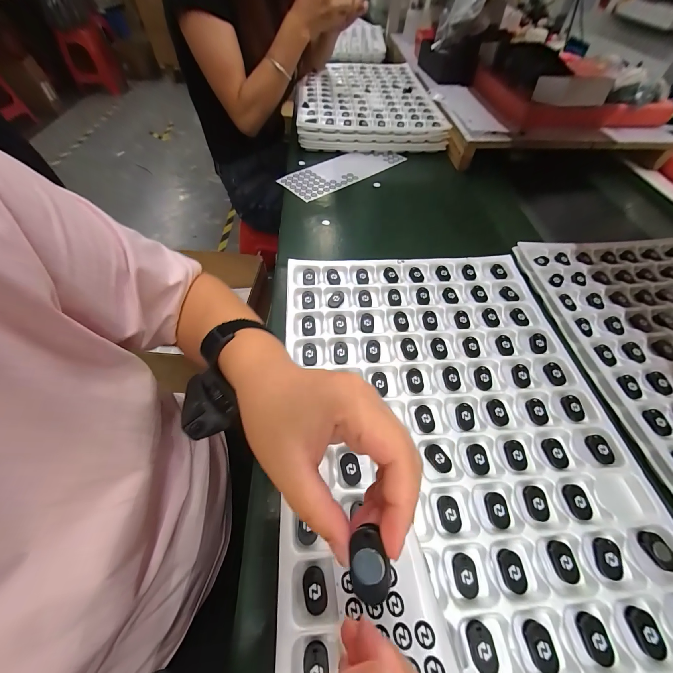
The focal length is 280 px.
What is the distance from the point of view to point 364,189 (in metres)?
0.60

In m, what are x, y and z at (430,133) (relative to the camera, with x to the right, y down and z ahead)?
(0.214, -0.459, 0.643)

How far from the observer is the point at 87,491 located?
19.0 cm

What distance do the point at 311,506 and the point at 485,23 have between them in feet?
3.76

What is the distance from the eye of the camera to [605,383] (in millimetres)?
349

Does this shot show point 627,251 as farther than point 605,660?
Yes

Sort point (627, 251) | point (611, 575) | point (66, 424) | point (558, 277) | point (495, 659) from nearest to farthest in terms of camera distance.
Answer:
point (66, 424) < point (495, 659) < point (611, 575) < point (558, 277) < point (627, 251)

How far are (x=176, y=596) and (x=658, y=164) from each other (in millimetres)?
1149

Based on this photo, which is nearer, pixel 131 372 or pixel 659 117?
pixel 131 372

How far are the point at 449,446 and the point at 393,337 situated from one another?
0.14 metres

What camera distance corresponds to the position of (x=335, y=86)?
76.3 cm

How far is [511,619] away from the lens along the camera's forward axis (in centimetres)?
21.8

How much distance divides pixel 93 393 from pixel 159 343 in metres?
0.10

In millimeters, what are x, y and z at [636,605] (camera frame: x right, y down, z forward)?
(240, 215, 227)

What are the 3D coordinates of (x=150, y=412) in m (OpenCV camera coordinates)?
(-0.157, 0.064, 0.239)

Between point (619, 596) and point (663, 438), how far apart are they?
0.18 meters

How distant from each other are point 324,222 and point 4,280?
446 millimetres

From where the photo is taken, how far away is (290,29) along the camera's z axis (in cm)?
54.8

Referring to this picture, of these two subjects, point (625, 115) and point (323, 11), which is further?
point (625, 115)

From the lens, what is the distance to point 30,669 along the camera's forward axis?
0.16 meters

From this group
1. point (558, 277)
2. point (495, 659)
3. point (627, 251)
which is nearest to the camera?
point (495, 659)

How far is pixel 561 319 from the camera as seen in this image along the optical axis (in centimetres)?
39.8

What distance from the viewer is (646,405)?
0.33 metres
